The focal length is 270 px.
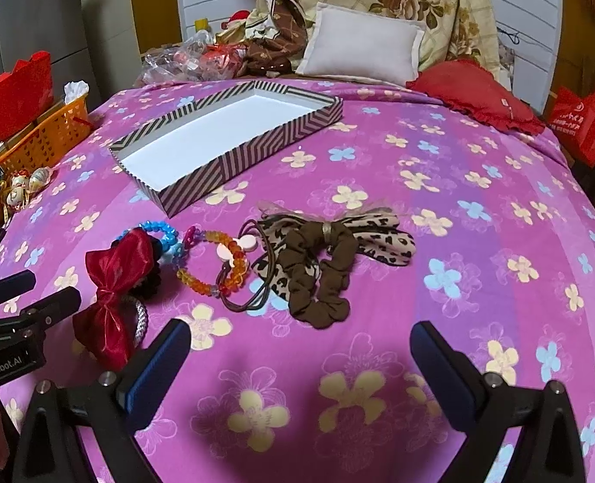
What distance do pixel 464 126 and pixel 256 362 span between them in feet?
1.849

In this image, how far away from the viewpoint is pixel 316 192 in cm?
27.8

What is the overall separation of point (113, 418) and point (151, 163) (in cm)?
37.6

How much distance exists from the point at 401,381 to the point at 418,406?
22mm

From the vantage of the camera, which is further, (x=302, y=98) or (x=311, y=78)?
(x=311, y=78)

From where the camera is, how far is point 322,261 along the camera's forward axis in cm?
19.6

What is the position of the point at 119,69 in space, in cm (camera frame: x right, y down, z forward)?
(-113.1, -110.5, 113.7)

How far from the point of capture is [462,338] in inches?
6.43

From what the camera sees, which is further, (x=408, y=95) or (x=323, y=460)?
(x=408, y=95)

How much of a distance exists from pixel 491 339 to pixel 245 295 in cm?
20.1

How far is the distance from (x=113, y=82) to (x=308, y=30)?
4.496 feet

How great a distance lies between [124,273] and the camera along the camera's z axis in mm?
164

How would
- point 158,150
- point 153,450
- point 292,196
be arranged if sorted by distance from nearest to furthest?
1. point 153,450
2. point 292,196
3. point 158,150

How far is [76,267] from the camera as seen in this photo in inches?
8.53

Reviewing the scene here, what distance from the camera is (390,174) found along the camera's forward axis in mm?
302

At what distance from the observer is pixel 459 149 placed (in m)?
0.360

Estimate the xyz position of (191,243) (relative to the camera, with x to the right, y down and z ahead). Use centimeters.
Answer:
(-9.9, 0.2, 23.4)

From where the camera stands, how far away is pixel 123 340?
0.492ft

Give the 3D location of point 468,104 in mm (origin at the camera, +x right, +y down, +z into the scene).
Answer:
(420, -340, 489)

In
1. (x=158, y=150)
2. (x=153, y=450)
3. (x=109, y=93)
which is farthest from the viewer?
(x=109, y=93)

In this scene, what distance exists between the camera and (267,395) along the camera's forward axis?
0.481 feet

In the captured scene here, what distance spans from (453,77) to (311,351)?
771 mm

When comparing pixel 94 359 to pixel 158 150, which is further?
pixel 158 150
